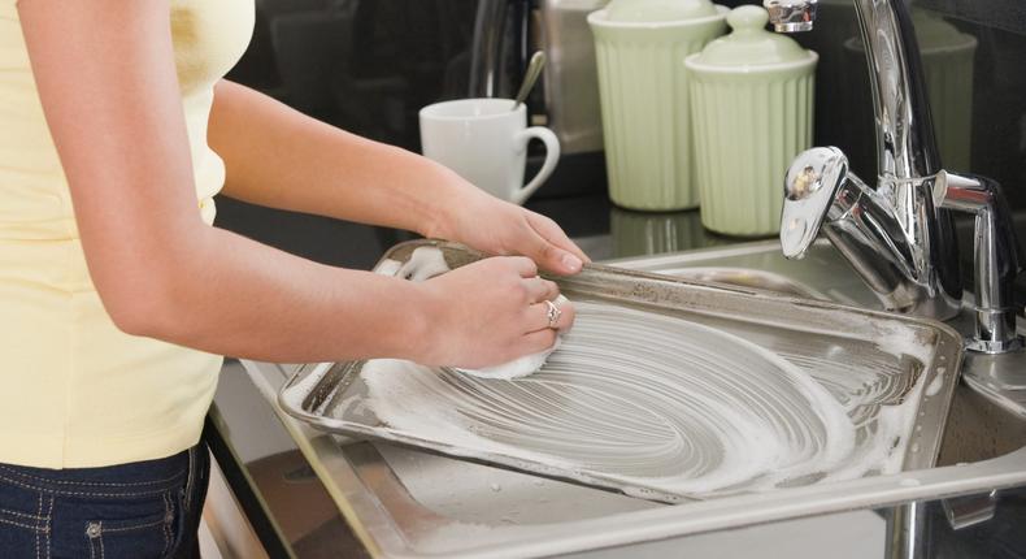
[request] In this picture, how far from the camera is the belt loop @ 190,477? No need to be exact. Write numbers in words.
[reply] One hundred forty-two centimetres.
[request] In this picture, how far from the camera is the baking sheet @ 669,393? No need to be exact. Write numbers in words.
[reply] One hundred forty-four centimetres.
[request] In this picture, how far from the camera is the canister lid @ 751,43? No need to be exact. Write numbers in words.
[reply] One hundred seventy-eight centimetres.
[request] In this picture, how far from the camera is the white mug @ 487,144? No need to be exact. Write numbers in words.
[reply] One hundred eighty-five centimetres.
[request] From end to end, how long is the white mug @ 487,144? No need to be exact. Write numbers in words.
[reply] Thirteen centimetres.
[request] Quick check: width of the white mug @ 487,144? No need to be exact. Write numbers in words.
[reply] Eight centimetres.
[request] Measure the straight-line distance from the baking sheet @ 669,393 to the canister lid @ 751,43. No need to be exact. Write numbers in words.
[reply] Forty-five centimetres.
